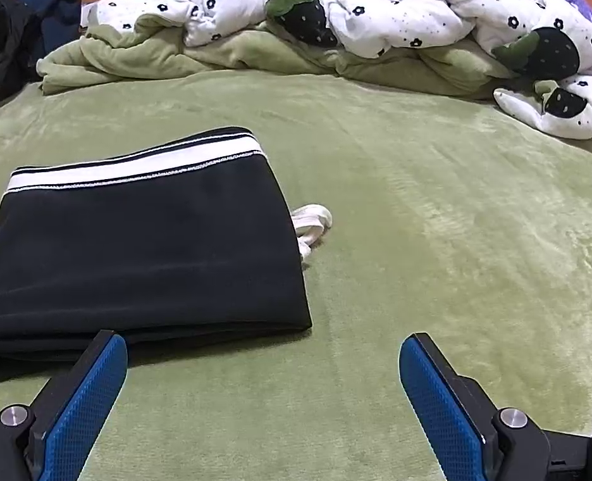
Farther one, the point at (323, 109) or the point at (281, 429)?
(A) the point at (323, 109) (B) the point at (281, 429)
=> (A)
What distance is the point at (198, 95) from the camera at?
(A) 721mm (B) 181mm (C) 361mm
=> (A)
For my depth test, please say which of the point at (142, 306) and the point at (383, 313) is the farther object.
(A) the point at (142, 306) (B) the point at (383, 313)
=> (B)
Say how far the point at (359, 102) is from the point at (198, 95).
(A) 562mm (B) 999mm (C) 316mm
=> (C)
